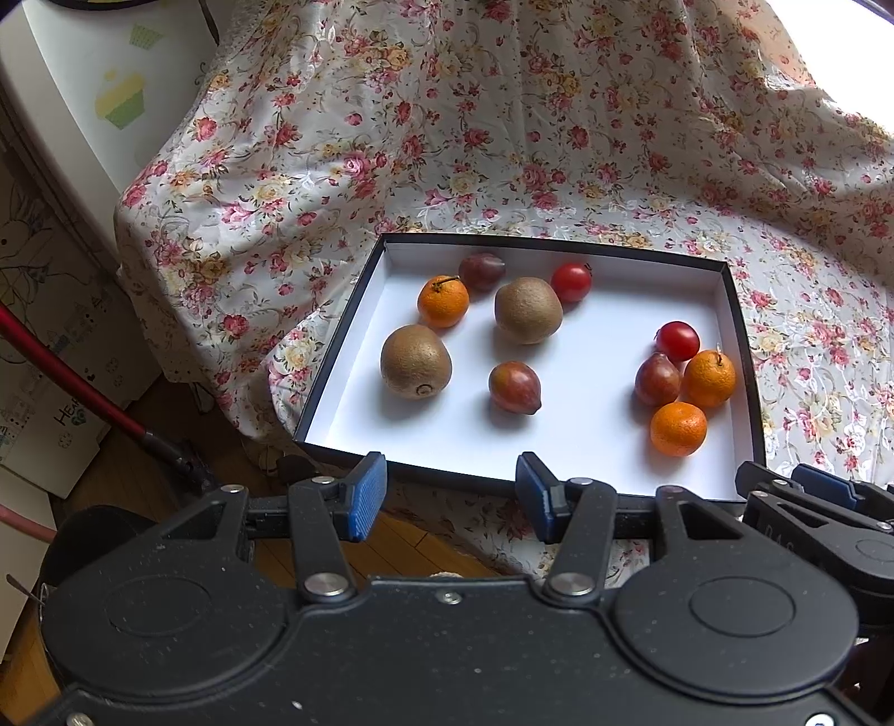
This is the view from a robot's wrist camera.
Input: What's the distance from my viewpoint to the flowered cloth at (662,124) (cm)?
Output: 38.9 centimetres
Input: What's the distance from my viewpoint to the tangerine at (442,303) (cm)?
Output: 33.5 centimetres
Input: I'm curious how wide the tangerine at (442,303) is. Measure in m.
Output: 0.042 metres
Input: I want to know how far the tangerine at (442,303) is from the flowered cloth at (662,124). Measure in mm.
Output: 353 millimetres
